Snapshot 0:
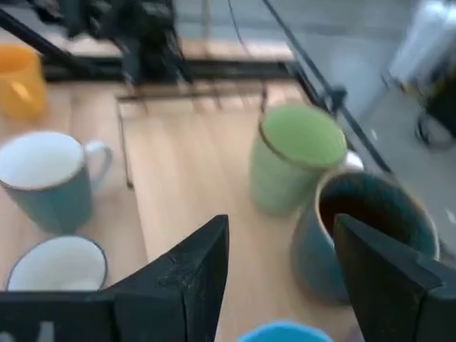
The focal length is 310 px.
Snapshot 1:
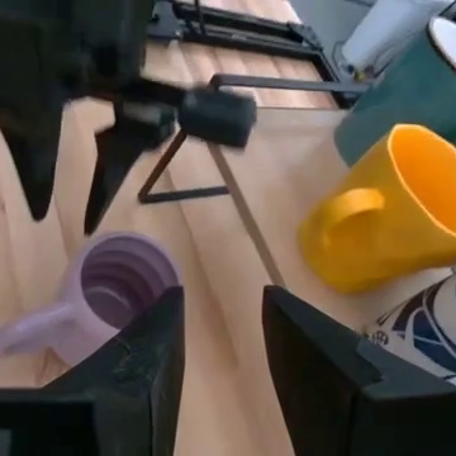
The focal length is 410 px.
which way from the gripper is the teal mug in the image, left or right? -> Right
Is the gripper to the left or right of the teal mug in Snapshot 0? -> Right
